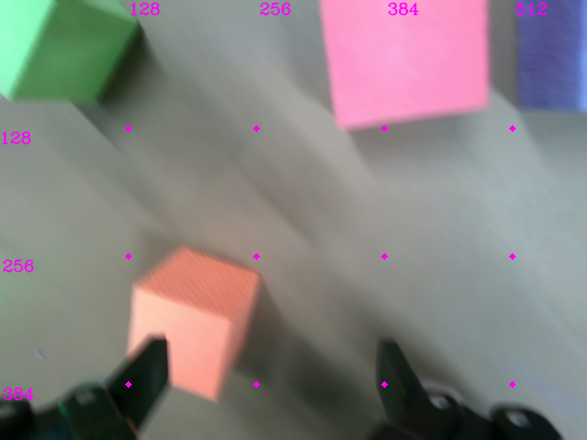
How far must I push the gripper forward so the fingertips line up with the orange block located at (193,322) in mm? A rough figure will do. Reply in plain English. 39 millimetres or so.
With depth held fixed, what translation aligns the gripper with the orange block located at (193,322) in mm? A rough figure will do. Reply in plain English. The offset is 49 millimetres to the left and 2 millimetres up.
